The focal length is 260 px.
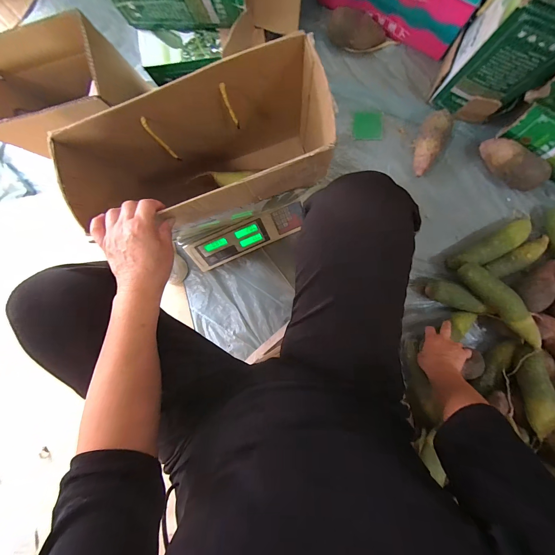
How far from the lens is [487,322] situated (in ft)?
2.245

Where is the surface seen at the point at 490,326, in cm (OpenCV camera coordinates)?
(55.3, 12.8, 67.8)

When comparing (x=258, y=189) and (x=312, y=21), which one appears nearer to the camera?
(x=258, y=189)

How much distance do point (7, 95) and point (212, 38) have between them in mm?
435

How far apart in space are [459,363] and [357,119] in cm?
60.7

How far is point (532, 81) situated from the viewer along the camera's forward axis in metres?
0.480

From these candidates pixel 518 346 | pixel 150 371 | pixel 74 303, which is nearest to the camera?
pixel 150 371

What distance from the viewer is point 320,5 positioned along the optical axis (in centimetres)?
62.5

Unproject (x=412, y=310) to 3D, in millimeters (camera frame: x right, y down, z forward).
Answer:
(371, 90, 718)

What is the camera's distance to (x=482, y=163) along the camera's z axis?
65.4 centimetres

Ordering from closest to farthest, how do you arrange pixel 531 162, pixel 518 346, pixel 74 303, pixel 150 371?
pixel 150 371, pixel 74 303, pixel 531 162, pixel 518 346

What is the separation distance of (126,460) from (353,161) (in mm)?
727

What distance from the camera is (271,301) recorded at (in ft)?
2.418

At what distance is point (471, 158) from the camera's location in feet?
2.160

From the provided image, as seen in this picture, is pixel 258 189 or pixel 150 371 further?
pixel 258 189

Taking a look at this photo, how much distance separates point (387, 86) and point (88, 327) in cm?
82.4

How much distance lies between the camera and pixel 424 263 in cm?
68.2

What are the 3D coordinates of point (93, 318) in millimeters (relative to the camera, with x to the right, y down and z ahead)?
(-251, 57, 356)

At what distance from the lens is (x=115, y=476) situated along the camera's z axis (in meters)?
0.238

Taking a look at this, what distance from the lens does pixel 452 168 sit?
2.170ft

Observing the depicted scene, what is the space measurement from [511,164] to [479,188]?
79mm

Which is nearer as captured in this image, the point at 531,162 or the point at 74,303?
the point at 74,303

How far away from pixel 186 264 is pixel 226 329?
21.1cm
